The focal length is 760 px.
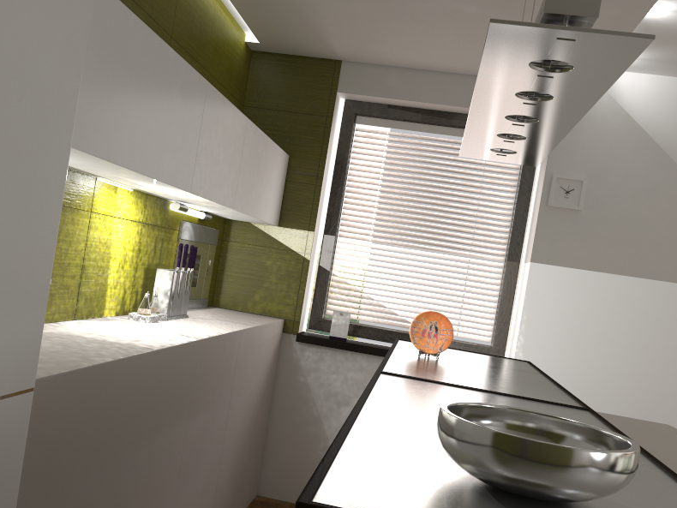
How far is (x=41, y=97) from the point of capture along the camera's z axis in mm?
1498

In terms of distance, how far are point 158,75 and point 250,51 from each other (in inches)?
91.0

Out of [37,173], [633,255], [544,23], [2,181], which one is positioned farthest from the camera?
[633,255]

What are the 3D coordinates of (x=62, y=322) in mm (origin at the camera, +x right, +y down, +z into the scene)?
(-998, 247, 2689)

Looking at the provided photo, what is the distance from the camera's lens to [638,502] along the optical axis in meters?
1.27

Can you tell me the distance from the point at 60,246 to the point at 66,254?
6cm

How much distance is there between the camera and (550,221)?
4303 mm

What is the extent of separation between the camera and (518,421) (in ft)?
4.52

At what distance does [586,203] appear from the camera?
14.1ft

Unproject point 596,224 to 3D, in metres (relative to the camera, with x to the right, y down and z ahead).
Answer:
(1.42, -0.16, 4.28)

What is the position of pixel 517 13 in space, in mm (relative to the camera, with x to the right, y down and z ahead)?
(781, -1055, 3419)

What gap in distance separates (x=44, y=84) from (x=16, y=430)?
73 cm

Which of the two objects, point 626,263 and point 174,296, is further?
point 626,263

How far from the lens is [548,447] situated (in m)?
1.08

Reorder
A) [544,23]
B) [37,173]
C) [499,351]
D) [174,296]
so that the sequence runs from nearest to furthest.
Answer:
[37,173]
[544,23]
[174,296]
[499,351]

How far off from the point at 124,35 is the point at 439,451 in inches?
57.1

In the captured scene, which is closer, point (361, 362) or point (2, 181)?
point (2, 181)

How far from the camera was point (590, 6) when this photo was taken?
1.63m

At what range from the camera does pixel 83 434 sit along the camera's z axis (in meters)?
1.94

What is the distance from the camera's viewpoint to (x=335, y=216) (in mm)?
4717

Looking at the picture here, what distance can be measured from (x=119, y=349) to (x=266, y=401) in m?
2.20

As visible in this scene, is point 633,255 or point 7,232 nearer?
point 7,232

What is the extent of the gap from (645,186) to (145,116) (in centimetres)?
296
